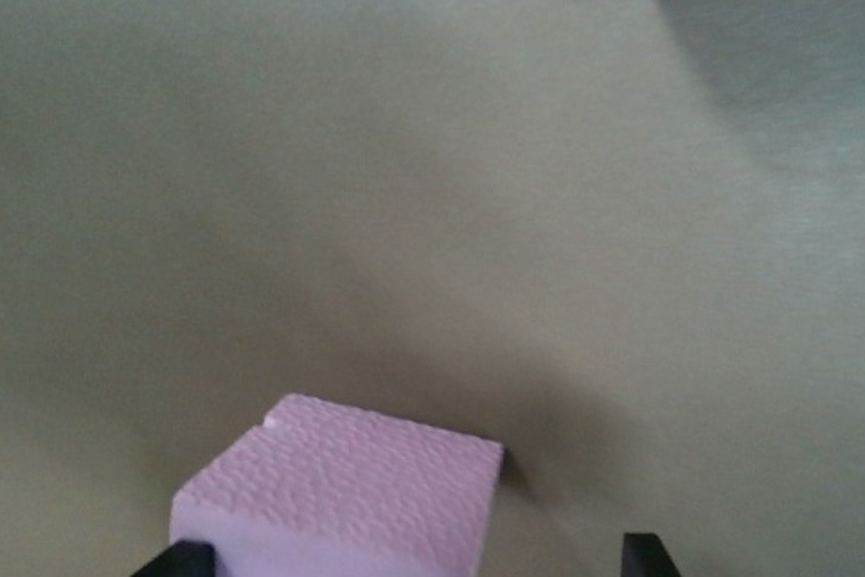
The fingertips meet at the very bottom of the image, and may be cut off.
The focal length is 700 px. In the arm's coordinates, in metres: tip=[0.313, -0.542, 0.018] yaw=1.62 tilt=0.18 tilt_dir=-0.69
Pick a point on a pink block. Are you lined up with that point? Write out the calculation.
Pink block: pixel (355, 576)
Going straight down, the gripper lands at: (418, 567)
Offset right in the image: about -0.006 m
Offset up in the image: about 0.018 m
Image right, in the arm's axes = (cos(yaw), sin(yaw)) = (cos(1.62), sin(1.62)) = (-0.049, 0.999)
Image up, in the arm's axes = (-sin(yaw), cos(yaw)) = (-0.999, -0.049)
Move = offset right * image right + offset up * image up = -0.006 * (-0.049, 0.999) + 0.018 * (-0.999, -0.049) = (-0.018, -0.007) m
Goal = tip + move = (0.313, -0.542) + (-0.018, -0.007) = (0.295, -0.549) m
Distance to move = sqrt((-0.018)^2 + (-0.007)^2) = 0.019 m
Lined up (within 0.02 m)? 0.019 < 0.02, so yes
